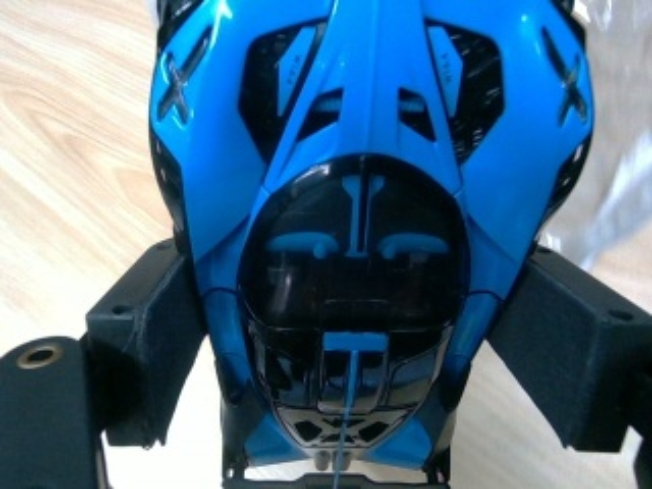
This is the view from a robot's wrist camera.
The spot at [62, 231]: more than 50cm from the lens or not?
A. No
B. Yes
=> A. No
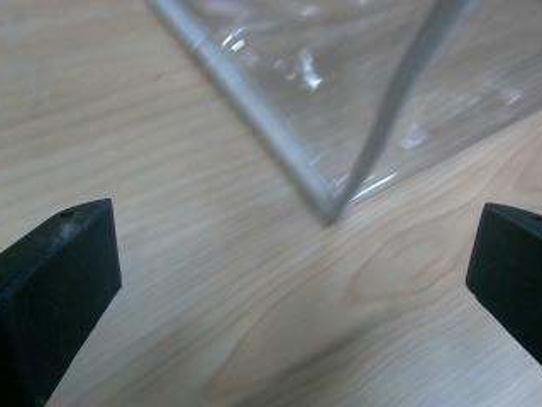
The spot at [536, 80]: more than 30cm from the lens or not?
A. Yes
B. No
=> B. No
